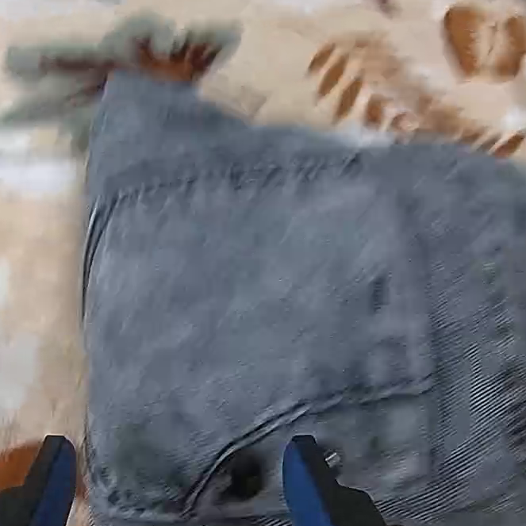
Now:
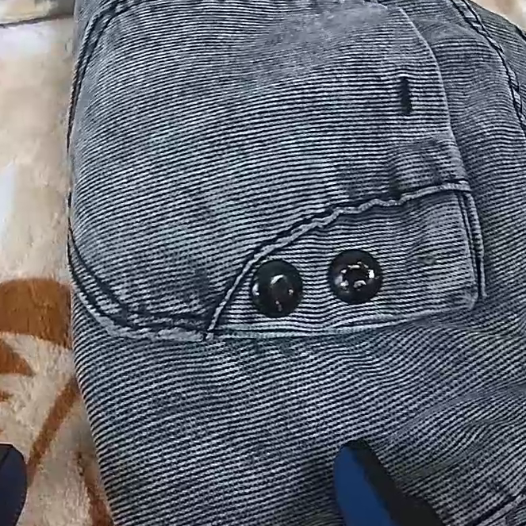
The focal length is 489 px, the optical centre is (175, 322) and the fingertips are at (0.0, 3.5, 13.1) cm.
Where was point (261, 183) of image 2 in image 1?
[237, 387]
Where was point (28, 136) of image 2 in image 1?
[51, 293]
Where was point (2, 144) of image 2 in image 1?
[28, 300]
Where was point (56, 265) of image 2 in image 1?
[76, 431]
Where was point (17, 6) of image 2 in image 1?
[39, 136]
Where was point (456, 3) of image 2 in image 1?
[446, 160]
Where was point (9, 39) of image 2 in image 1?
[32, 176]
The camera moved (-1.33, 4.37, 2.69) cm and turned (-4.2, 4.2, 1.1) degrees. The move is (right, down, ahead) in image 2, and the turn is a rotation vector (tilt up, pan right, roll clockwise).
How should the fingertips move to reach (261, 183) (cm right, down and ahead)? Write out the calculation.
In image 1: (237, 387)
Lens distortion: small
Without the rotation = (237, 387) rotated by (4.2, -4.2, -1.1) degrees = (201, 350)
Shift in y = 350 - 183 = 167 px
Pixels from centre = 350 - 322 = 28 px
Depth = (focal length · move down - pixels from centre · move ahead) / shift = (489 · 4.37 - 28 · 2.69) / 167 = (2136.93 - 75.32) / 167 = 2061.61 / 167 = 12.3 cm
Right of the camera = (x - centre x) · depth / focal length = (261 - 175) · 12.3 / 489 = 2.2 cm
Down from the camera = (y - centre y) · depth / focal length = (183 - 322) · 12.3 / 489 = -3.5 cm
Offset = (right, down, depth) - fingertips = (2.2, -3.5, 12.3) - (0.0, 3.5, 13.1) = (2.2, -7.0, -0.8) cm
Between the fingers? no
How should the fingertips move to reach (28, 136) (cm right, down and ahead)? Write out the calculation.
In image 1: (51, 293)
Lens distortion: too large to triangulate
Depth by eye ≈ 16.6 cm
Right of the camera ≈ -5.4 cm
Down from the camera ≈ -6.9 cm
Offset = (right, down, depth) - fingertips = (-5.4, -6.9, 16.6) - (0.0, 3.5, 13.1) = (-5.4, -10.4, 3.5) cm
Between the fingers? no
